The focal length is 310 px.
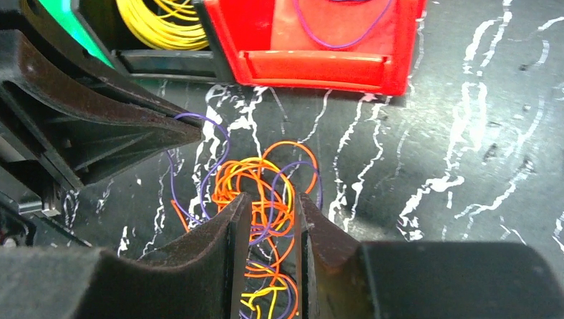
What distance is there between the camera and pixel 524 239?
19.5 cm

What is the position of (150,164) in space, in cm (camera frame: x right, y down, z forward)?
(-13.1, 0.5, 31.1)

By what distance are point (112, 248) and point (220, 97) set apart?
0.679ft

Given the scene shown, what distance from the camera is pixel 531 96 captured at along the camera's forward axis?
7.56 inches

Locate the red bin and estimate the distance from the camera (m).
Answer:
[313,63], 0.201 m

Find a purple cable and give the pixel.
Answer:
(338,46)

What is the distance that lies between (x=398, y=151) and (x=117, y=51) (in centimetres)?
23.9

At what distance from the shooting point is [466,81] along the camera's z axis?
0.673 ft

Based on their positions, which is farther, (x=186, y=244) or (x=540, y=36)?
(x=540, y=36)

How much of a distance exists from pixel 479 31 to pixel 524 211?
0.396ft

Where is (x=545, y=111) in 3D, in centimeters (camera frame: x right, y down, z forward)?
(16.5, -3.0, 18.9)

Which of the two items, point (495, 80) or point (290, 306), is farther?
point (290, 306)

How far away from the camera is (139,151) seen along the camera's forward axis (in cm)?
20.2

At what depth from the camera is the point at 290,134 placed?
25.4cm

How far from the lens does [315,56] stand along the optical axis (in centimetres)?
19.8

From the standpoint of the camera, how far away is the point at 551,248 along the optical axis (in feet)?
0.623

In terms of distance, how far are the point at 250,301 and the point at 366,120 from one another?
0.601 feet

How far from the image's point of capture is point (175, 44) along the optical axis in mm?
256

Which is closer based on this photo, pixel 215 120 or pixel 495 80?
pixel 495 80
